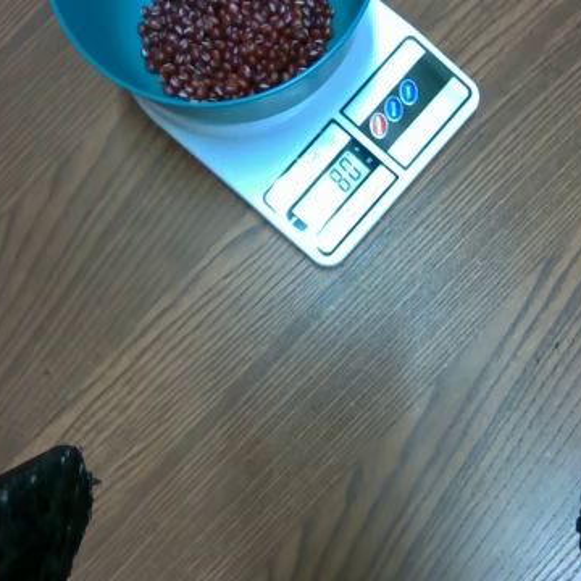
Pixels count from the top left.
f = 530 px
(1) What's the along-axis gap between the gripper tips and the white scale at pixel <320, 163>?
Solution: roughly 25.4 cm
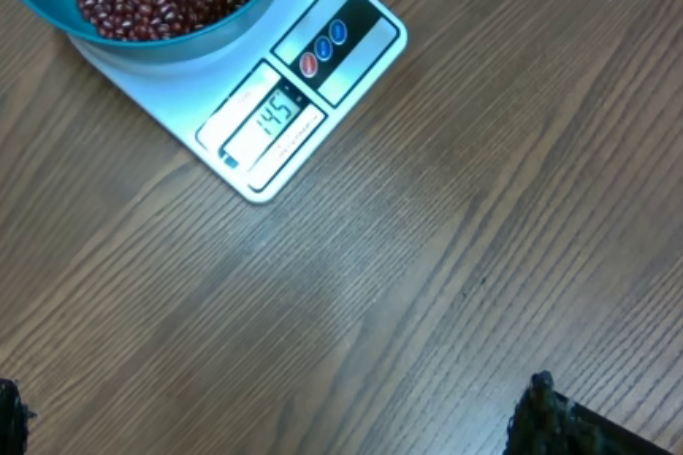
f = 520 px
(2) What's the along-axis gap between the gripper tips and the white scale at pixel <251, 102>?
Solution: roughly 25.4 cm
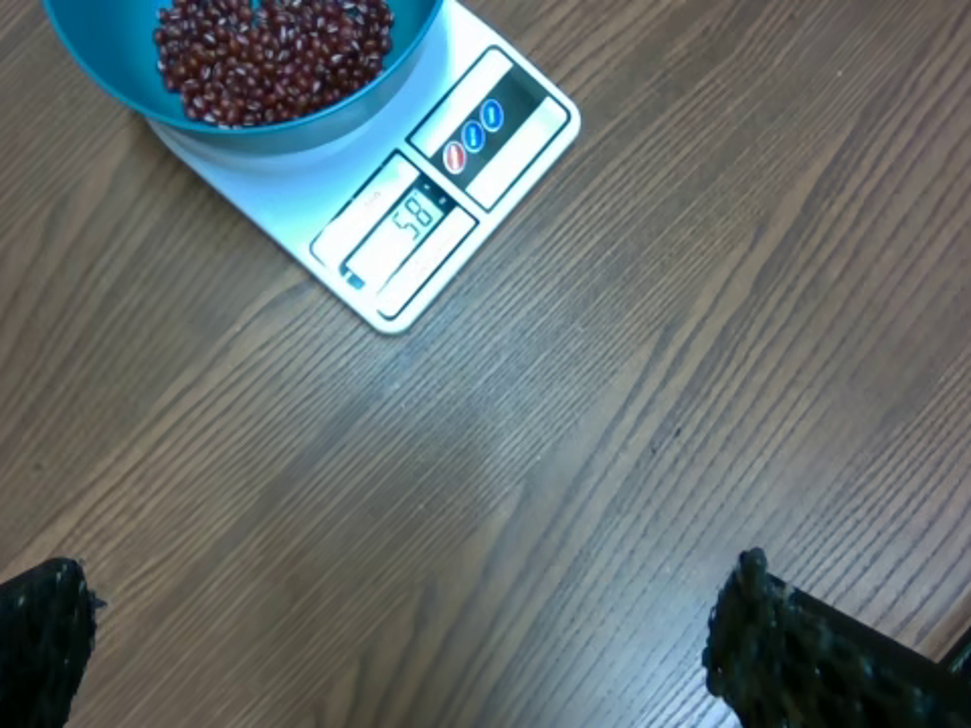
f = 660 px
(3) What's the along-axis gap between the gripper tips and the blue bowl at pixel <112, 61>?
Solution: roughly 23.4 cm
